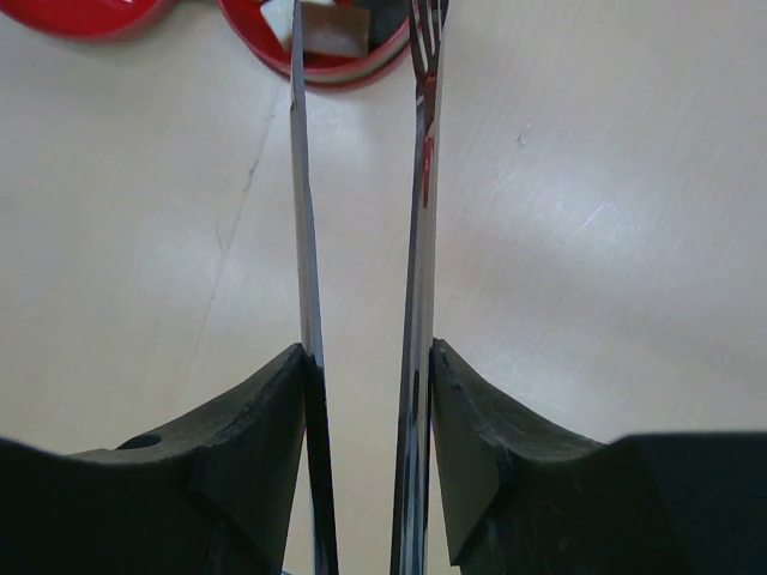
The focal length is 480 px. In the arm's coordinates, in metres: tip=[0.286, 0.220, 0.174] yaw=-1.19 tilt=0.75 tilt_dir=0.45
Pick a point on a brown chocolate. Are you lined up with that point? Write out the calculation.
Brown chocolate: pixel (337, 29)
Spot straight below the gripper: (394, 294)
Error right in the image ≈ -0.023 m
Error up in the image ≈ 0.132 m
Image right, in the arm's axes = (cos(yaw), sin(yaw)) = (cos(-1.19), sin(-1.19)) = (0.372, -0.928)
Image up, in the arm's axes = (-sin(yaw), cos(yaw)) = (0.928, 0.372)
Move = error right * image right + error up * image up = -0.023 * (0.372, -0.928) + 0.132 * (0.928, 0.372) = (0.114, 0.070) m
New position = tip + move = (0.286, 0.220) + (0.114, 0.070) = (0.400, 0.290) m
Distance to move = sqrt(0.114^2 + 0.070^2) = 0.134 m
Lined up (within 0.02 m)? 0.134 >= 0.02, so no
